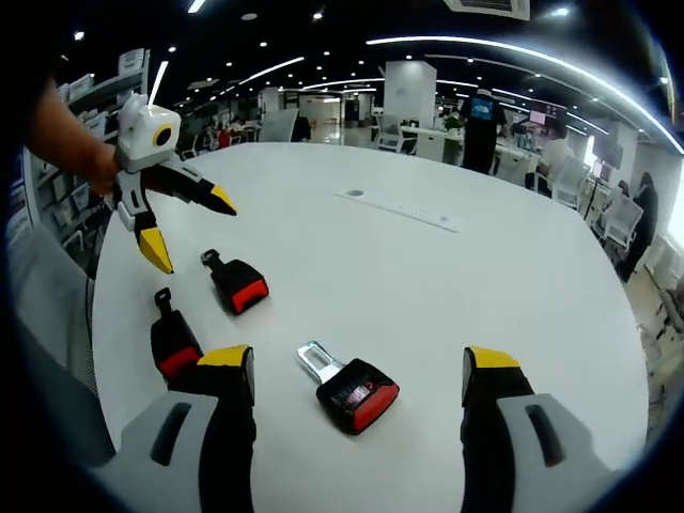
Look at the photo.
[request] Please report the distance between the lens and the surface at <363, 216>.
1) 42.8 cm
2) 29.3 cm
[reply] 1
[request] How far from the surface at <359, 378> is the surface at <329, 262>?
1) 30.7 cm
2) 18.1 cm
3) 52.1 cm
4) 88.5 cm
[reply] 2
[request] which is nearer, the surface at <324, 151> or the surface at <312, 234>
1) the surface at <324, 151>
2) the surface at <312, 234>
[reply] 2
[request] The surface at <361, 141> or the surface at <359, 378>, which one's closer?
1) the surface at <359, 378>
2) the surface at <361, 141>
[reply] 1
